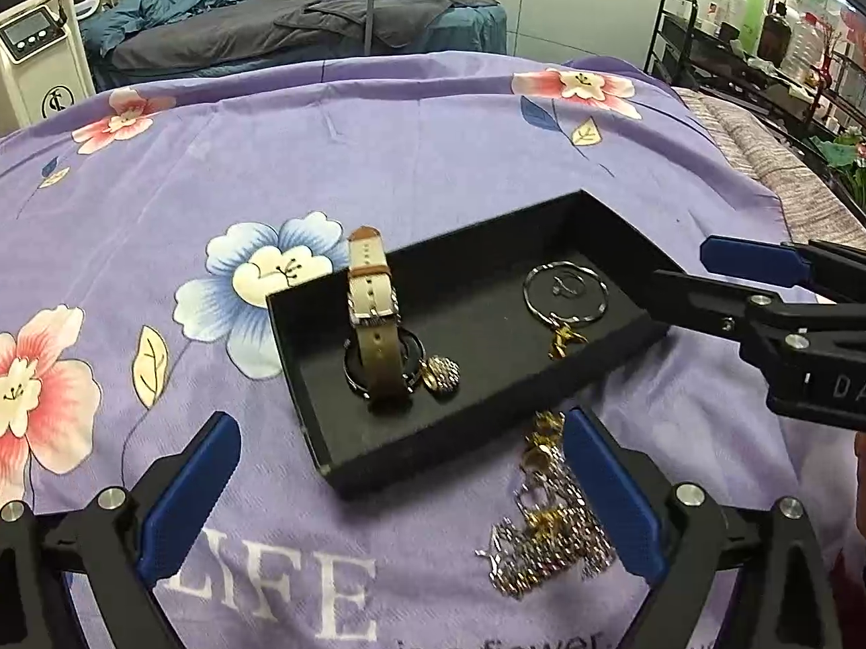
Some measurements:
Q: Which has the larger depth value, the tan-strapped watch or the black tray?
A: The black tray.
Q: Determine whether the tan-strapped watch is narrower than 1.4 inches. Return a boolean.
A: True
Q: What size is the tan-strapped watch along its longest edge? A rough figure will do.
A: 3 inches.
